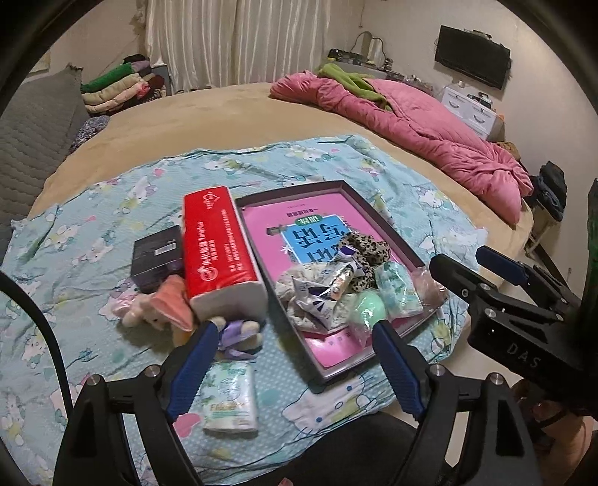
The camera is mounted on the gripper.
The z-distance from the camera to pixel 271,122 is 72.0 cm.
Of the small white tissue pack at 231,400 and pixel 119,279, the camera is farther from pixel 119,279.
In this image, the depth of pixel 486,233 is roughly 39.8 cm.
Pixel 314,454 lies at roughly 18.7 cm from the camera.
The actual distance between pixel 119,279 and the small white tissue pack at 231,400 is close to 26.3 cm.
From where the picture was taken, pixel 221,409 is about 18.1 cm away.
Comparing pixel 412,400 and pixel 209,293, the more distant object is pixel 209,293.
Pixel 314,454 and pixel 209,293 are 20.8 cm apart.
